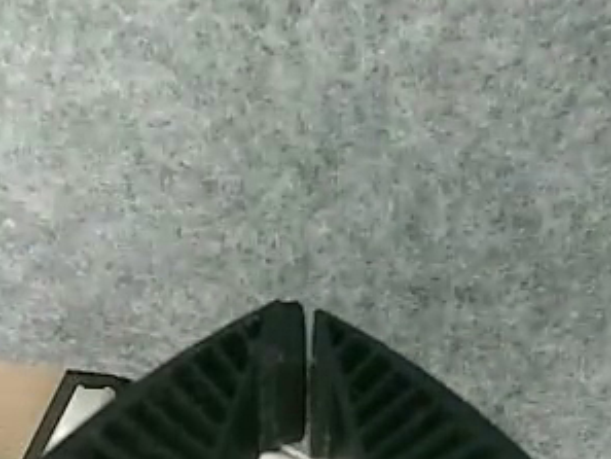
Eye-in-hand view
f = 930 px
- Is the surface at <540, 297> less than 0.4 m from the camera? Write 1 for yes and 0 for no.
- 1
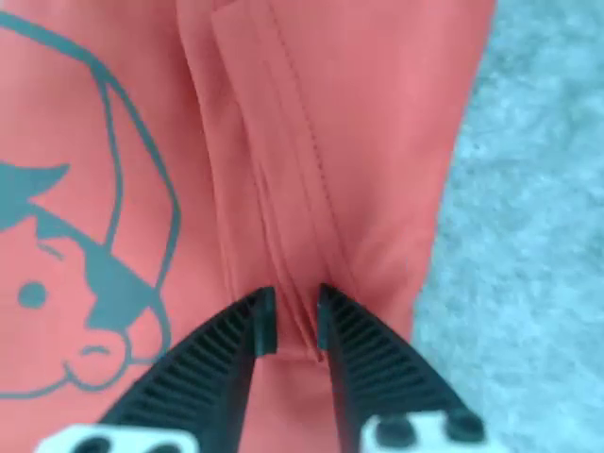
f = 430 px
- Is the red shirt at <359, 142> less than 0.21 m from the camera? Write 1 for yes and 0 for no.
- 1
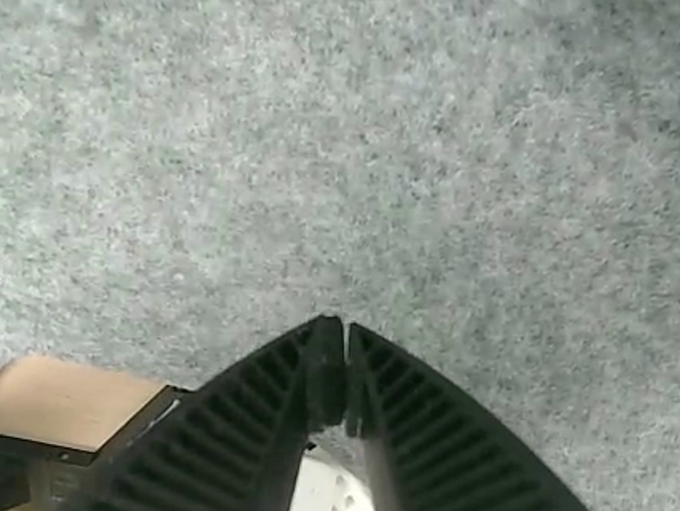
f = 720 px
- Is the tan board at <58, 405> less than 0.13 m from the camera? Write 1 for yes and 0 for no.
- 0
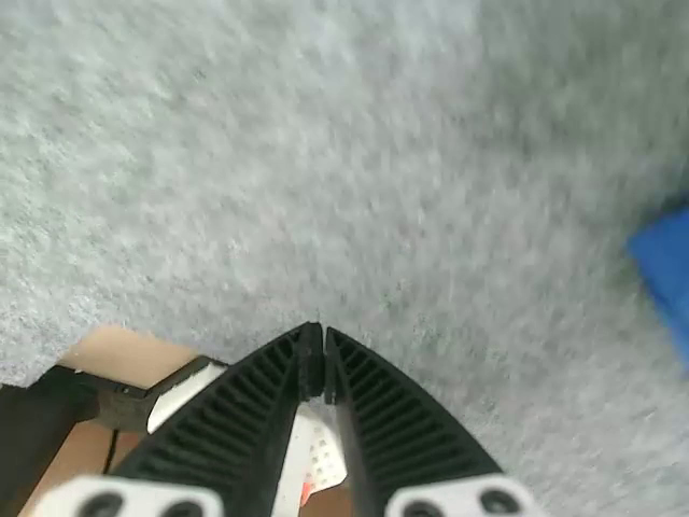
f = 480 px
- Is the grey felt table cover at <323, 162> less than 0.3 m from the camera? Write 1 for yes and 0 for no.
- 1
